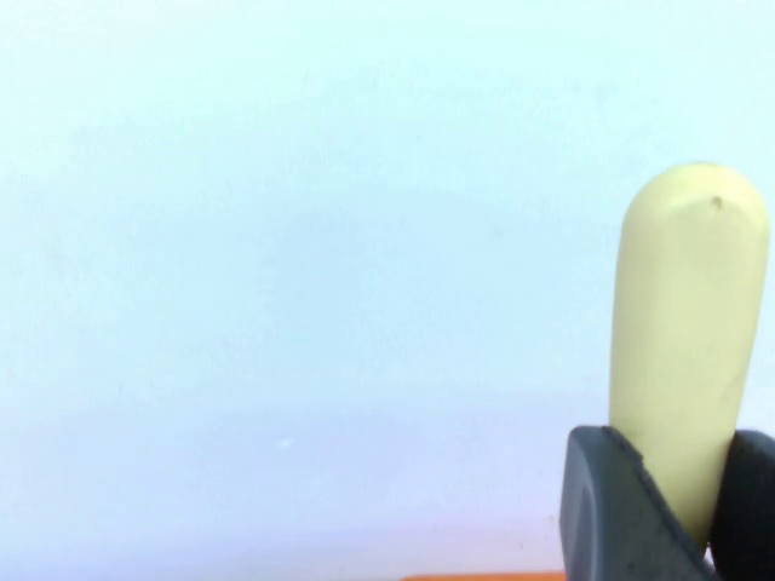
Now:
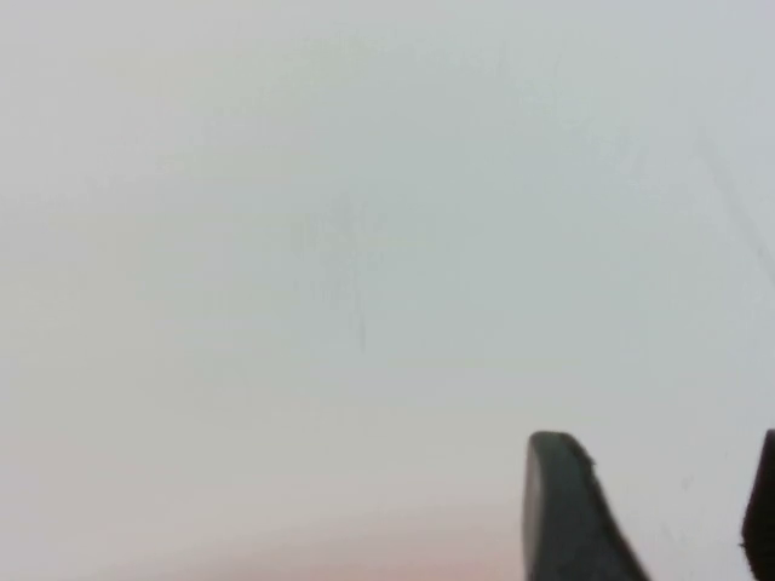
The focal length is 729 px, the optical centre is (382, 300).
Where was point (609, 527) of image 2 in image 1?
on the gripper
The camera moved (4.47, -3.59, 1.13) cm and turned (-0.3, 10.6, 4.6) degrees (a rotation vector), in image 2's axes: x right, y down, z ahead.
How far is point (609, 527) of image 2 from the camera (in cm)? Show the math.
In image 1: it moves with the camera, so can't triangulate
Depth ~ 8.3 cm
